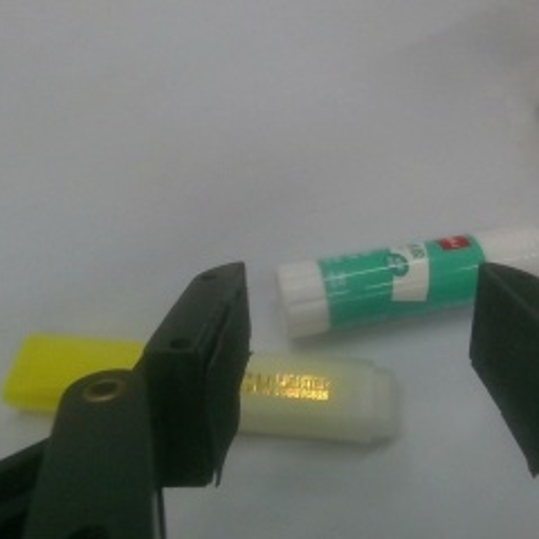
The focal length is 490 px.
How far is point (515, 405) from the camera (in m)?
0.084
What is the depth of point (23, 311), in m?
0.179
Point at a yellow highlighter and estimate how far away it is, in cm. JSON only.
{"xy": [320, 398], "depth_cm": 15.0}
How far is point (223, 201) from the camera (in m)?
0.210
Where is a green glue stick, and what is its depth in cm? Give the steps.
Position in the image: (349, 290)
Opposite edges: (410, 243), (422, 314)
Apparent size = sqrt((422 - 410)**2 + (314 - 243)**2) = 72 px
Real size ~ 2.5 cm
Depth = focal length * real size / apparent size = 490 * 2.5 / 72 = 17.0 cm
